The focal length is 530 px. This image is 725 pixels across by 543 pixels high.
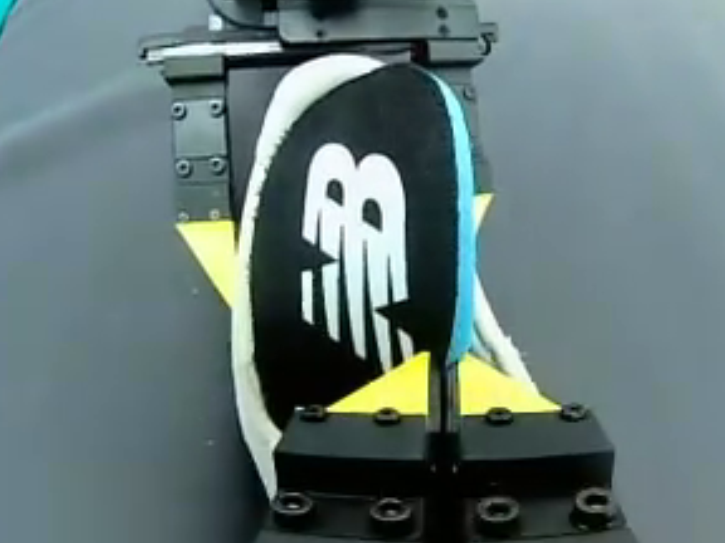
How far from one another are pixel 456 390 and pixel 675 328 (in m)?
0.19

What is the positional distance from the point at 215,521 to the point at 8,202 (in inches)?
7.38

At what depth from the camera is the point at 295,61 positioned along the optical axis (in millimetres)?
182

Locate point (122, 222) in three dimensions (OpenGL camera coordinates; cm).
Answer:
(-11.8, 1.8, -24.1)

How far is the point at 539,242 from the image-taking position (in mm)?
251

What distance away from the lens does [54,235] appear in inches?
9.24

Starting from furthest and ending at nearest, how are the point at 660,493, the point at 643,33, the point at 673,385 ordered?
1. the point at 643,33
2. the point at 673,385
3. the point at 660,493

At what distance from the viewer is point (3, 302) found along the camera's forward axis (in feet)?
0.72

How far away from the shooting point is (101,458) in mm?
198

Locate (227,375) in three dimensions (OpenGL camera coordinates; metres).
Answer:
(-0.057, -0.045, -0.218)

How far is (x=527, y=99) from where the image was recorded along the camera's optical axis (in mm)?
290

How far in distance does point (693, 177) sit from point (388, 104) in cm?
24.8

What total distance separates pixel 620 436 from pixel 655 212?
0.13m

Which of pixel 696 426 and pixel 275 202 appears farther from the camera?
pixel 696 426

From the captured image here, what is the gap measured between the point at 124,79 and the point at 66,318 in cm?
14.4

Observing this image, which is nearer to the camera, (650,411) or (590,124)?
(650,411)

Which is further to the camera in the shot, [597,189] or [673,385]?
[597,189]

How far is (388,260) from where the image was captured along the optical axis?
0.388ft

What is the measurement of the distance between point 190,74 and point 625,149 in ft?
0.79

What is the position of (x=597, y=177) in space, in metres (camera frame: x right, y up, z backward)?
(0.129, 0.049, -0.269)

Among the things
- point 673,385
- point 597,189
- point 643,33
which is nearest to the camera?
point 673,385

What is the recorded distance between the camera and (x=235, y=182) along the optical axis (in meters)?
0.18

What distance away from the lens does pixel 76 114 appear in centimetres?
26.4
